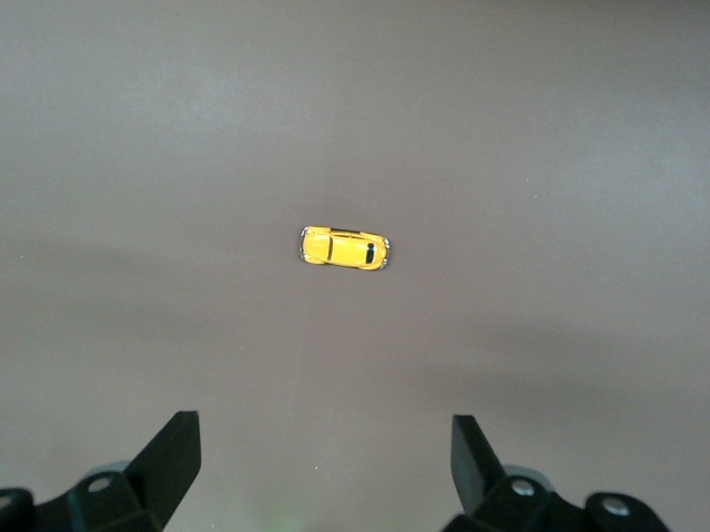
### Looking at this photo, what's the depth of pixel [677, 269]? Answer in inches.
Looks like 21.3 inches.

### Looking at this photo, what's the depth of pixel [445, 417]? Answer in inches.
Looks like 23.4 inches.

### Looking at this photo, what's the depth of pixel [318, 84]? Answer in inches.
Looks like 20.9 inches.

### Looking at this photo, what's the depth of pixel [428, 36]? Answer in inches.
Looks like 20.2 inches.

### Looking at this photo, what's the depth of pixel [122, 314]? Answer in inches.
Looks like 23.5 inches.

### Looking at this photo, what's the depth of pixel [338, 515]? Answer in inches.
Looks like 24.8 inches.

